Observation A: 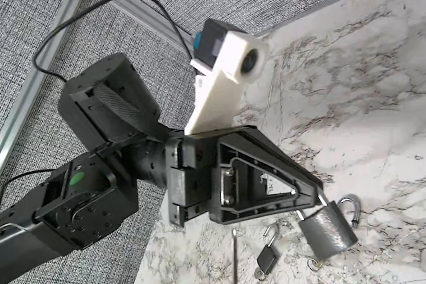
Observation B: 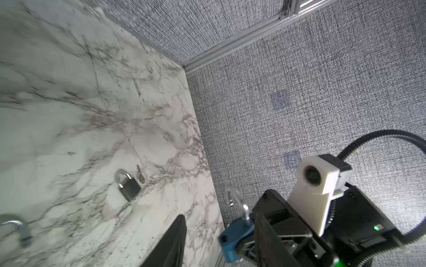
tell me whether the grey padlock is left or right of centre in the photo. left
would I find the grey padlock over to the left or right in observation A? right
